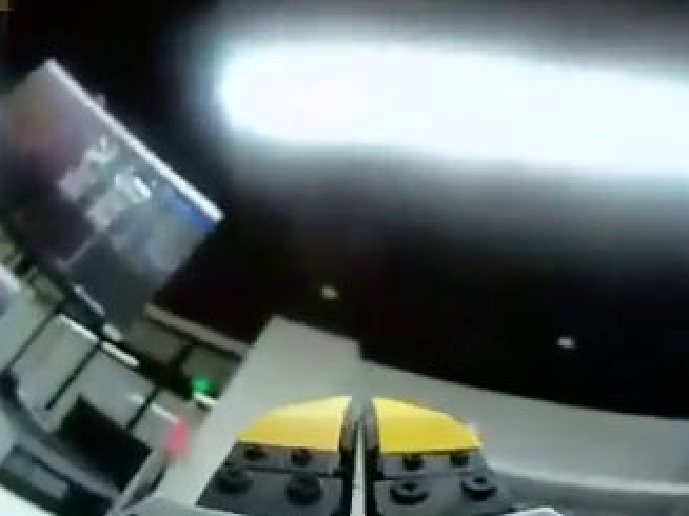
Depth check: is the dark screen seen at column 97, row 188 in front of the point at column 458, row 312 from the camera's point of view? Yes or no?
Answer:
Yes.
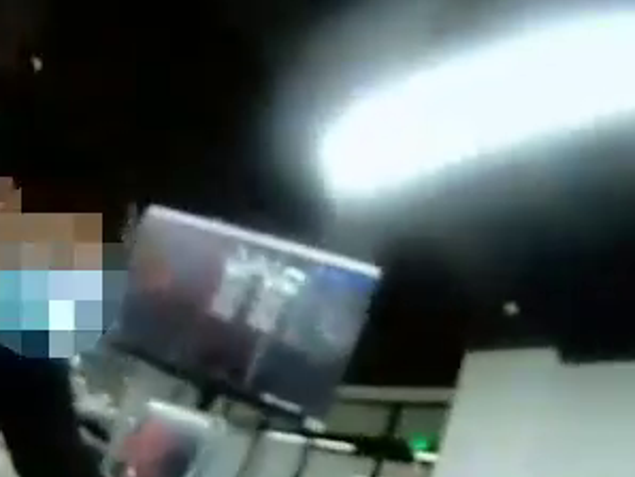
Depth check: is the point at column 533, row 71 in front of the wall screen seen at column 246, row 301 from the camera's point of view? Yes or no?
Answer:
No.
